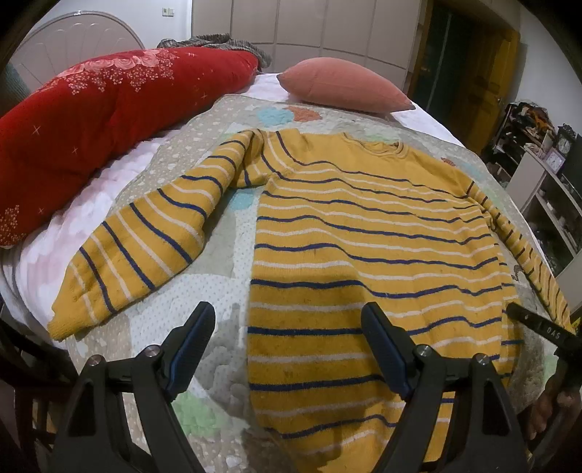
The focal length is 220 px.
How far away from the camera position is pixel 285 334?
155mm

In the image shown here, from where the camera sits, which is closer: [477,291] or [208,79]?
[477,291]

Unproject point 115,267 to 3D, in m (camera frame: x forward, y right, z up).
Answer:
(0.165, -0.164, -0.023)

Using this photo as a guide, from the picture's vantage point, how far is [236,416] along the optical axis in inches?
4.83

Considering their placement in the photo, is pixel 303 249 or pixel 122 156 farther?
pixel 122 156

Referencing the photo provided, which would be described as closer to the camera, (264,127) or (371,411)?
(371,411)

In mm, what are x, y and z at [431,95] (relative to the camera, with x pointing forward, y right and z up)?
(2118, 1996, 2074)

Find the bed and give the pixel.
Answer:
(120, 204)

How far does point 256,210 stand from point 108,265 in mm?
174

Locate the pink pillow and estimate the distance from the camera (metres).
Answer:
[342, 86], 0.516 metres

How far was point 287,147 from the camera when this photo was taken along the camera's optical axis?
33.6 centimetres

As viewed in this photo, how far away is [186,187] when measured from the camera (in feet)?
0.778

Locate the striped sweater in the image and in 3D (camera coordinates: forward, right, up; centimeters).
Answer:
(364, 233), at (23.4, 8.3, 1.1)

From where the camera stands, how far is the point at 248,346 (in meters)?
0.147

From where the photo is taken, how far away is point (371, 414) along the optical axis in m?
0.123

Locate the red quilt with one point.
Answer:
(102, 120)

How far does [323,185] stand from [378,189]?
0.083m

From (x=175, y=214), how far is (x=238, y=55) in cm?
86.5

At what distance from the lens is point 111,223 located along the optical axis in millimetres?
188

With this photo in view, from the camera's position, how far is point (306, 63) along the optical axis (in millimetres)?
508

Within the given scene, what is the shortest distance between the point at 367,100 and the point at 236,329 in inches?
26.65
